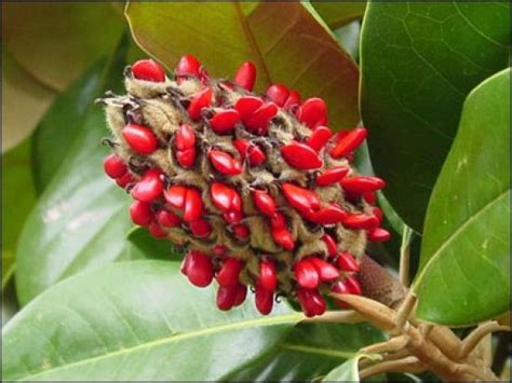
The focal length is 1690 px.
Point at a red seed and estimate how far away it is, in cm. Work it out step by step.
Pixel: (362, 185)
Edge pixels: (341, 185), (385, 183)
Apparent span = sqrt((385 - 341)^2 + (185 - 183)^2) = 44 px
Physical span ≈ 1.2 cm
Depth = focal length * physical span / apparent span = 1690 * 1.2 / 44 = 46.1 cm
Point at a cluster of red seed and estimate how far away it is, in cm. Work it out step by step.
Pixel: (244, 182)
Edge pixels: (108, 96), (361, 290)
Apparent span = sqrt((361 - 108)^2 + (290 - 96)^2) = 319 px
Physical span ≈ 8.9 cm
Depth = focal length * physical span / apparent span = 1690 * 8.9 / 319 = 47.2 cm
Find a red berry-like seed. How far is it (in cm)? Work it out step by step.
Pixel: (300, 156)
Edge pixels: (281, 148), (321, 165)
Apparent span = sqrt((321 - 281)^2 + (165 - 148)^2) = 43 px
Physical span ≈ 1.2 cm
Depth = focal length * physical span / apparent span = 1690 * 1.2 / 43 = 47.2 cm
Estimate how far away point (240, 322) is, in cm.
56.7
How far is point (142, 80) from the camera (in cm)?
47.8
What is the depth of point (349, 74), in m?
0.54
